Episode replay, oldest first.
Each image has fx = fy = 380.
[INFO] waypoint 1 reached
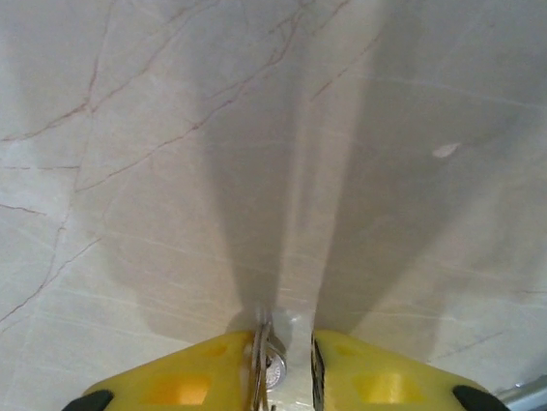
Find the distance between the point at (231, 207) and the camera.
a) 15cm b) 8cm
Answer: b
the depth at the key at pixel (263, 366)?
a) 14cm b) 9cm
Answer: b
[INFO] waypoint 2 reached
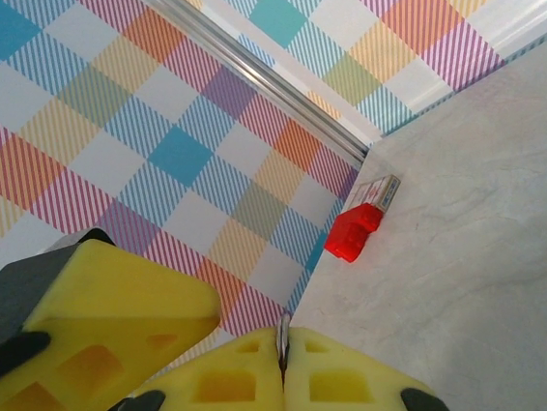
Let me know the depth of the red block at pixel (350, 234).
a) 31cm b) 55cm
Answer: b
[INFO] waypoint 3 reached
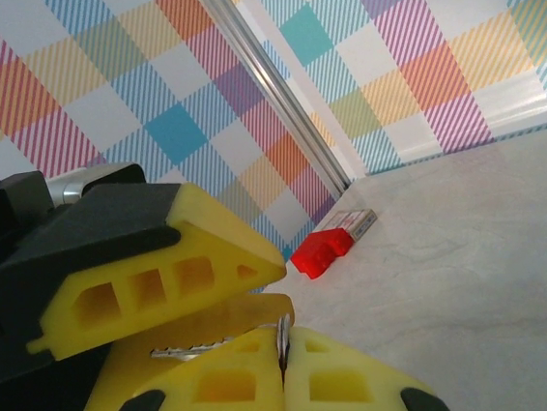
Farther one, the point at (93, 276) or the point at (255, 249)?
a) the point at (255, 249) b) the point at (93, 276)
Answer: a
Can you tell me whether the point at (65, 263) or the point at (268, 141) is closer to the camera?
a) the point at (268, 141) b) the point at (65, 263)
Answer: b
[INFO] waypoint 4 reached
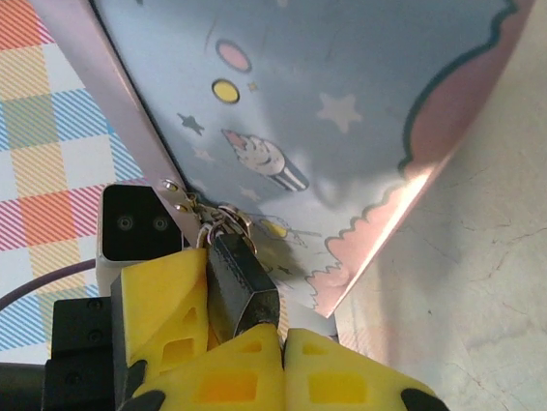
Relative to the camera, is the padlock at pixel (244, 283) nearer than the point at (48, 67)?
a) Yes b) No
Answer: a
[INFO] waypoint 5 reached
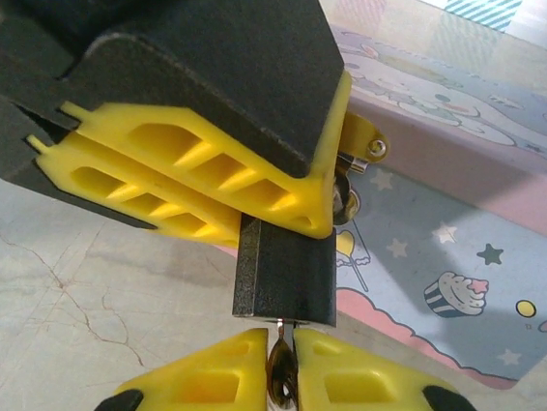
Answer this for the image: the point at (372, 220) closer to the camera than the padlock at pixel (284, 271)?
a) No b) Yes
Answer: a
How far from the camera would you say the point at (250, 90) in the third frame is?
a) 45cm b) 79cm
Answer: b
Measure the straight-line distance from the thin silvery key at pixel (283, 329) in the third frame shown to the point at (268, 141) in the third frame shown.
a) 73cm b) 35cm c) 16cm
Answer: a
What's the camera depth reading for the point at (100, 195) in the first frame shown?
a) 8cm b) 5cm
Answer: a
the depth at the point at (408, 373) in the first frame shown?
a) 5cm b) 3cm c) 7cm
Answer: c
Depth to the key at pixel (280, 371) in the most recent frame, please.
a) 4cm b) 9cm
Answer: b
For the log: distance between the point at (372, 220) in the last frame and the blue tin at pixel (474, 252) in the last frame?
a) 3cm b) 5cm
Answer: a
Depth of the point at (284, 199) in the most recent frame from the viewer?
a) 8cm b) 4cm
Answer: a
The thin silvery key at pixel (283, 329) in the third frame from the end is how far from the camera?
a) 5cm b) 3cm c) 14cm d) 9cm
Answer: d
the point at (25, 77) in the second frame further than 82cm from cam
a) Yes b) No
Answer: b
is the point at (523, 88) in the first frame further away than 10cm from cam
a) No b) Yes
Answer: a
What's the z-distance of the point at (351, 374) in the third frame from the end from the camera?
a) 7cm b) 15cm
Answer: a
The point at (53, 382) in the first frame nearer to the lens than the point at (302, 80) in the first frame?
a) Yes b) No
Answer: b
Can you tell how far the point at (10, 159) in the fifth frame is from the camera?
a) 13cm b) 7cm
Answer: b
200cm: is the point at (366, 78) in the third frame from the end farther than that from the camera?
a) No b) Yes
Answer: a
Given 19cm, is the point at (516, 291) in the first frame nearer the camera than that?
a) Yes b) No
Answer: a
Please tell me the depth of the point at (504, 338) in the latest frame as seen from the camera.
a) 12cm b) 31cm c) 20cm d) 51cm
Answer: a
